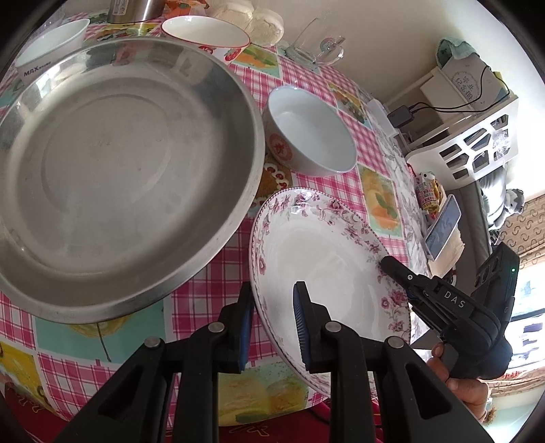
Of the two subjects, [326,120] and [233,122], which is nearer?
[233,122]

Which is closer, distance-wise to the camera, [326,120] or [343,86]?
[326,120]

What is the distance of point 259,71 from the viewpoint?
0.255 meters

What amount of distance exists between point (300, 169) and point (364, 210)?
14.2 cm

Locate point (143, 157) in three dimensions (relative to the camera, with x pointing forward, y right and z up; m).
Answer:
(0.121, -0.091, 0.055)

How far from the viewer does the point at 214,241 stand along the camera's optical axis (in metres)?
0.102

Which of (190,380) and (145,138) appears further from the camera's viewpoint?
(145,138)

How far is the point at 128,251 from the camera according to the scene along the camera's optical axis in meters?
0.104

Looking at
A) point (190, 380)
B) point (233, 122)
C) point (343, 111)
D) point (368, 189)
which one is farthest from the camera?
point (343, 111)

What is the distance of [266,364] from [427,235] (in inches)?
16.64

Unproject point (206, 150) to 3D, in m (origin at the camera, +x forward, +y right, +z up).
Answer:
(0.148, -0.051, 0.065)

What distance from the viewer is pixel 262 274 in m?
0.129

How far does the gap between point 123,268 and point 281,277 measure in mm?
105

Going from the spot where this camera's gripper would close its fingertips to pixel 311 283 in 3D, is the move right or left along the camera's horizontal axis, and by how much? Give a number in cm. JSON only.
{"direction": "right", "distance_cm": 3.3}

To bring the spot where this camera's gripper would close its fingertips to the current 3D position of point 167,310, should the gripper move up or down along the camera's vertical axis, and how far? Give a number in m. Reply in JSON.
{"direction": "down", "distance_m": 0.019}

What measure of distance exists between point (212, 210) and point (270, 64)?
12.49 inches

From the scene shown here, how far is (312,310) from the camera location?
93 mm

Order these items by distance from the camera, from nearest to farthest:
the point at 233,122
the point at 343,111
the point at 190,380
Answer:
the point at 190,380
the point at 233,122
the point at 343,111

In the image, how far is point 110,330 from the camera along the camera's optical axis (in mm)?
100

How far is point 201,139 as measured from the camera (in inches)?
5.89

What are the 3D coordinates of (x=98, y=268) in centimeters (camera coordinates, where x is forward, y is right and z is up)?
(9.0, -10.1, -2.0)

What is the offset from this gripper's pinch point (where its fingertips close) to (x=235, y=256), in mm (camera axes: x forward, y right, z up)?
(36, -29, 17)

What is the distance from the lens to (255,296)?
10.0 centimetres

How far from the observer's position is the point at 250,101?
5.46 inches

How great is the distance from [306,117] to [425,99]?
66.9 centimetres

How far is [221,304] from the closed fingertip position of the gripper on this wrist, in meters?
0.047

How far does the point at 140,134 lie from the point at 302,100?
17.7 centimetres
